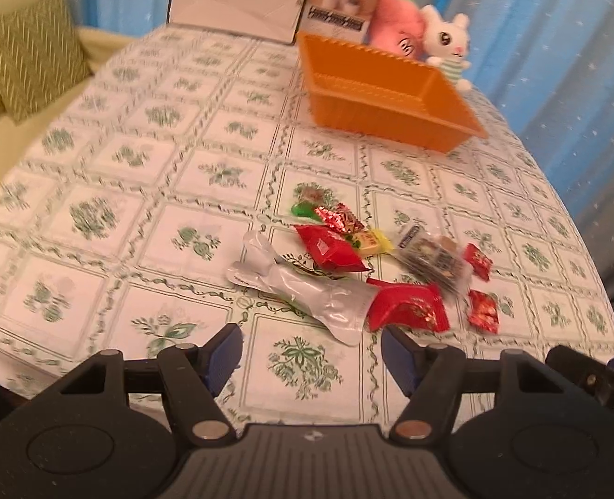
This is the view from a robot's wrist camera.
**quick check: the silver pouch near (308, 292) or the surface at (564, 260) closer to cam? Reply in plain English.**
The nearer to the camera, of the silver pouch near (308, 292) and the surface at (564, 260), is the silver pouch near (308, 292).

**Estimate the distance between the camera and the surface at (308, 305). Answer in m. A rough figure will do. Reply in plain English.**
Looking through the camera, the surface at (308, 305) is about 0.25 m away.

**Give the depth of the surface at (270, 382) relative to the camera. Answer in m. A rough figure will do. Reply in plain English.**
The z-distance from the camera to the surface at (270, 382) is 0.23 m.

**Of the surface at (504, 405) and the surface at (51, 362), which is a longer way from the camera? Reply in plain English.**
Out of the surface at (504, 405) and the surface at (51, 362), the one further from the camera is the surface at (51, 362).

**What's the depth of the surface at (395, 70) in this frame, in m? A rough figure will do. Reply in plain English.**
The range from the camera to the surface at (395, 70) is 0.53 m.

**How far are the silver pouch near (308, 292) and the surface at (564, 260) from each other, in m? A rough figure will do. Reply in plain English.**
The surface at (564, 260) lies at a distance from the silver pouch near (308, 292) of about 0.41 m.

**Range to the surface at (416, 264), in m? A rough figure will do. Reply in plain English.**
The surface at (416, 264) is at a depth of 0.31 m.

